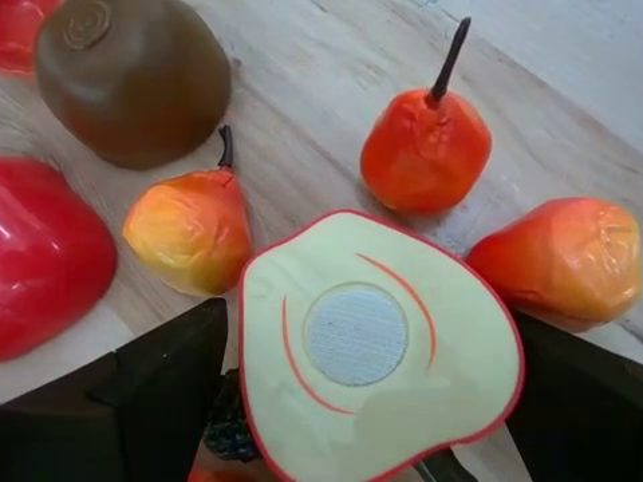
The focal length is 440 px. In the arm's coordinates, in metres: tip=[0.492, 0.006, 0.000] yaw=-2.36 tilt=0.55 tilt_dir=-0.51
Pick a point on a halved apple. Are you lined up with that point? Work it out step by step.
Halved apple: at (381, 347)
Going straight down, the gripper lands at: (354, 317)
Offset right in the picture ~ 0.006 m
Offset up in the picture ~ -0.005 m
Picture right, in the arm's axes = (cos(yaw), sin(yaw)) = (cos(-2.36), sin(-2.36)) = (-0.710, -0.704)
Picture up, in the arm's axes = (-sin(yaw), cos(yaw)) = (0.704, -0.710)
Move = offset right * picture right + offset up * picture up = 0.006 * (-0.710, -0.704) + (-0.005) * (0.704, -0.710) = (-0.008, -0.001) m
Goal = tip + move = (0.492, 0.006) + (-0.008, -0.001) = (0.484, 0.005) m
Length of the move = sqrt((-0.008)**2 + (-0.001)**2) = 0.008 m
Lined up (within 0.02 m)? 0.008 < 0.02, so yes
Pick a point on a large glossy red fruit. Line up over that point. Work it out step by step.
Large glossy red fruit: at (8, 256)
Going straight down, the gripper lands at: (354, 317)
Offset right in the picture ~ -0.088 m
Offset up in the picture ~ 0.016 m
Picture right, in the arm's axes = (cos(yaw), sin(yaw)) = (cos(-2.36), sin(-2.36)) = (-0.710, -0.704)
Picture up, in the arm's axes = (-sin(yaw), cos(yaw)) = (0.704, -0.710)
Move = offset right * picture right + offset up * picture up = -0.088 * (-0.710, -0.704) + 0.016 * (0.704, -0.710) = (0.074, 0.051) m
Goal = tip + move = (0.492, 0.006) + (0.074, 0.051) = (0.566, 0.057) m
Length of the move = sqrt(0.074**2 + 0.051**2) = 0.090 m
Lined up before the move (within 0.02 m)? 0.090 >= 0.02, so no
